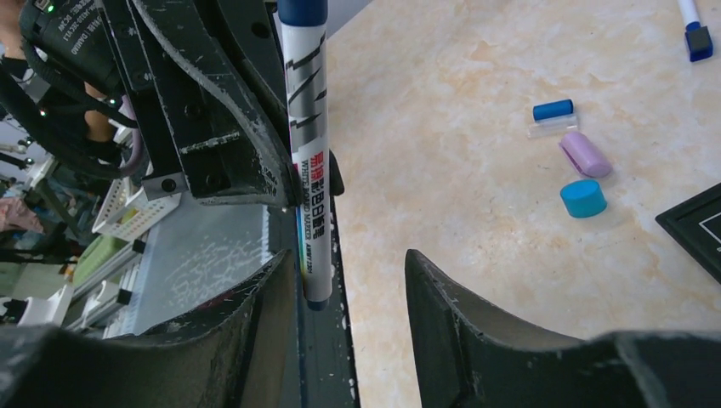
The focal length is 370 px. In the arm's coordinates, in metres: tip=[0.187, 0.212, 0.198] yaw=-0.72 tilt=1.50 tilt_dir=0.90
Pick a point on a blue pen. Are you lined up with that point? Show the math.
Blue pen: at (301, 70)
Spot straight below the gripper: (350, 257)
Gap right in the image ~ 0.039 m, after correcting for the viewing angle (in raw pixels, the point is left of the landing spot)
Gap up in the image ~ 0.005 m
Image right, in the arm's axes = (cos(yaw), sin(yaw)) = (cos(-0.72), sin(-0.72)) = (0.752, -0.659)
Image up, in the arm's axes = (-sin(yaw), cos(yaw)) = (0.659, 0.752)
Move = gap right * image right + gap up * image up = 0.039 * (0.752, -0.659) + 0.005 * (0.659, 0.752) = (0.033, -0.022) m
New position = tip + move = (0.187, 0.212) + (0.033, -0.022) = (0.220, 0.190) m
Distance to move = sqrt(0.033**2 + (-0.022)**2) = 0.040 m
Lined up (within 0.02 m)? 0.040 >= 0.02, so no
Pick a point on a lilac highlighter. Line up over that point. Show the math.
Lilac highlighter: at (589, 161)
Spot straight below the gripper: (350, 257)
Gap right in the image ~ 0.104 m
Gap up in the image ~ 0.119 m
Image right, in the arm's axes = (cos(yaw), sin(yaw)) = (cos(-0.72), sin(-0.72)) = (0.752, -0.659)
Image up, in the arm's axes = (-sin(yaw), cos(yaw)) = (0.659, 0.752)
Move = gap right * image right + gap up * image up = 0.104 * (0.752, -0.659) + 0.119 * (0.659, 0.752) = (0.157, 0.021) m
New position = tip + move = (0.187, 0.212) + (0.157, 0.021) = (0.344, 0.233) m
Distance to move = sqrt(0.157**2 + 0.021**2) = 0.158 m
Lined up before moving (within 0.02 m)? 0.158 >= 0.02, so no
